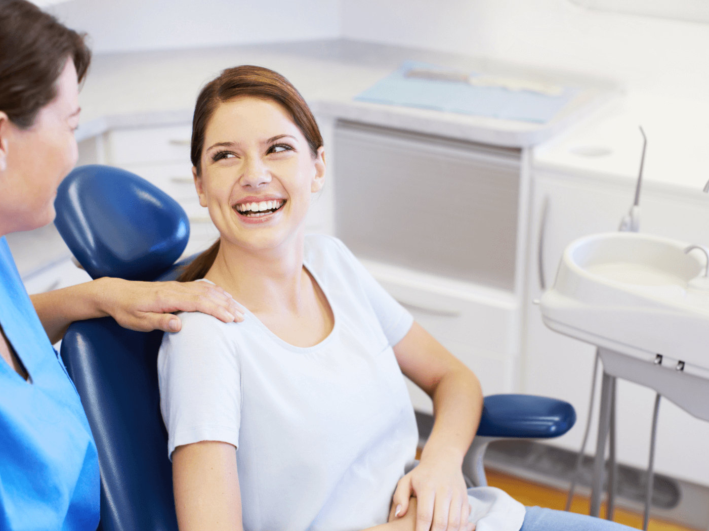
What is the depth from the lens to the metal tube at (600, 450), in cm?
159.5
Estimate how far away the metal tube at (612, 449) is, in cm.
162.5
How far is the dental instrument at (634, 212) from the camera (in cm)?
159.3
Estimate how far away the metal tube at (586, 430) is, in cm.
166.6
